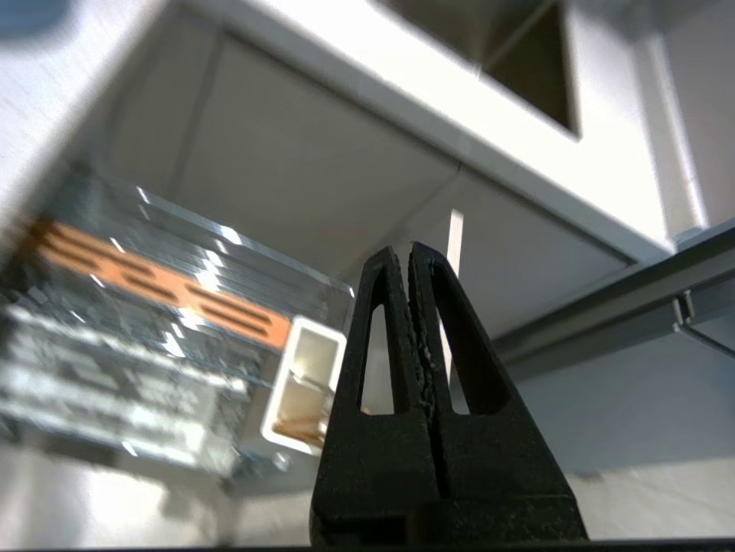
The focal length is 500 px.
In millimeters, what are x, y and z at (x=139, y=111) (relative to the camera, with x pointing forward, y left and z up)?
(619, 284, 203)

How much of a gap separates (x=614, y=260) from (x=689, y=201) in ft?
0.448

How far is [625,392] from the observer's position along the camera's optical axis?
0.896 metres

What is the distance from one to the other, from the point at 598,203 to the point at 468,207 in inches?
6.62

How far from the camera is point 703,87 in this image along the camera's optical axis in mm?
703

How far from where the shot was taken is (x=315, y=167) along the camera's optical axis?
67.3 cm

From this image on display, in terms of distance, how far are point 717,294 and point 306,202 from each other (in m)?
0.575

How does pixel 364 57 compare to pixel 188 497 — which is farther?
pixel 188 497

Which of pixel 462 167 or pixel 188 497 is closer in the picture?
pixel 462 167

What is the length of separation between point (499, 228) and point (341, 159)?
0.837 feet

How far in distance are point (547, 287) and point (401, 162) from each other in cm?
36.7

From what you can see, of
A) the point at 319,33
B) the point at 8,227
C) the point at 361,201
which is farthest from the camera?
the point at 361,201

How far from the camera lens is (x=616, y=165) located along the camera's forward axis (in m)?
0.712

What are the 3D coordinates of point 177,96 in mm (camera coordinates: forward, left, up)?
(597, 228, 214)

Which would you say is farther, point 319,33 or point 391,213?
point 391,213

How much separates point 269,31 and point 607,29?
2.179 ft

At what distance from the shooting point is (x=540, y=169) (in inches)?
24.16

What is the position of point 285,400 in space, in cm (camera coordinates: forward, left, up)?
(61.0, 10.2, -15.4)

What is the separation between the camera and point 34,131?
0.330 m

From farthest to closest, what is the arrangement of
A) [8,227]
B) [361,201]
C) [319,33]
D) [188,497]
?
[188,497]
[361,201]
[319,33]
[8,227]

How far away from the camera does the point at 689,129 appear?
27.51 inches

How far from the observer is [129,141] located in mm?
665

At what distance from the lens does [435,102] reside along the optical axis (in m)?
0.566
